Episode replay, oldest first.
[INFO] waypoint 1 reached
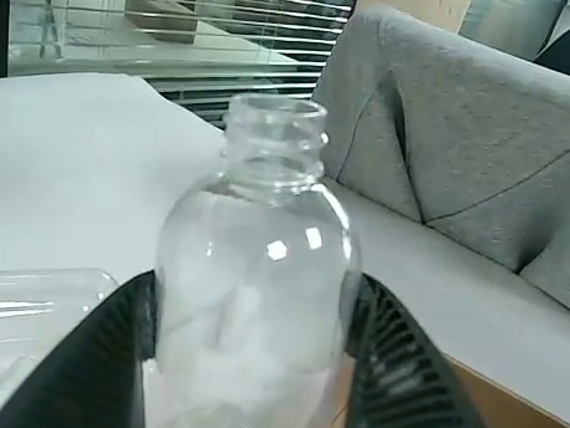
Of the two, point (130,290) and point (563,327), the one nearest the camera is point (130,290).
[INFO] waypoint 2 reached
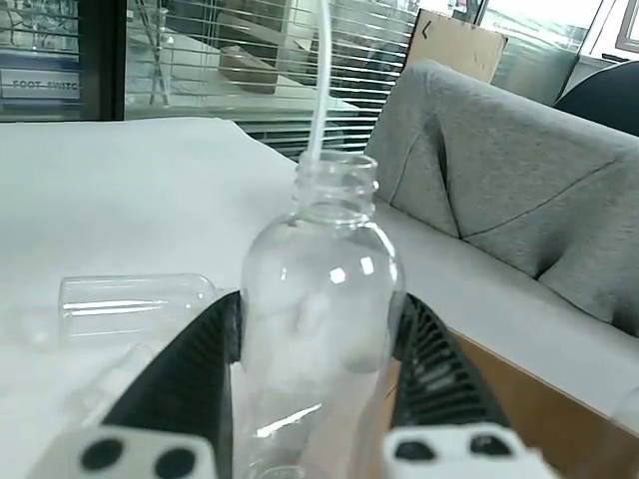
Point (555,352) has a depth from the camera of 0.380 m.
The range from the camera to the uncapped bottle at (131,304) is 0.314 m.
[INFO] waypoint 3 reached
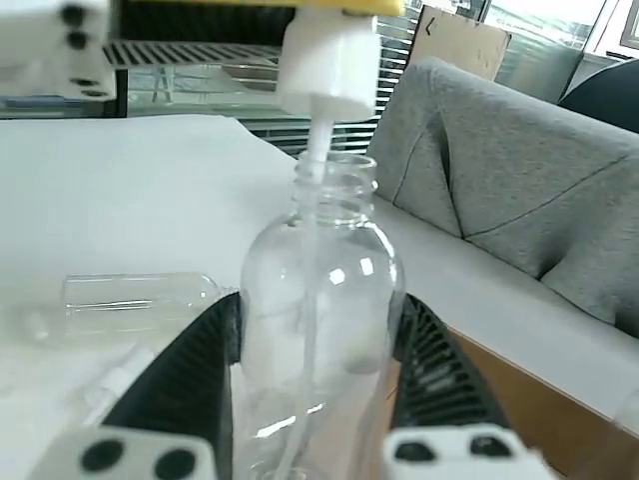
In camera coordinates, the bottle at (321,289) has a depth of 0.111 m.
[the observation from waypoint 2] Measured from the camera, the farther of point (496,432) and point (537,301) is point (537,301).
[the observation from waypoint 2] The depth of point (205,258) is 0.383 m.
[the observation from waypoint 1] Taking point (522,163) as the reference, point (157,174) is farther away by 0.103 m.
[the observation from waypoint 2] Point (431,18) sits 1.092 m from the camera.
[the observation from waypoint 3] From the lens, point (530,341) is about 0.384 m away.
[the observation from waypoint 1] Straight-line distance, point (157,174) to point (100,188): 0.059 m.
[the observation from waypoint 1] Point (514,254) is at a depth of 0.465 m.
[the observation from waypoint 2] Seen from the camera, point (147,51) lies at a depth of 0.705 m.
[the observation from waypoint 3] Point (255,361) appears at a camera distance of 0.123 m.
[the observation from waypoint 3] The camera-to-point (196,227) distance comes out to 0.418 m.
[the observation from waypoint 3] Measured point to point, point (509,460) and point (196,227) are 0.380 m apart.
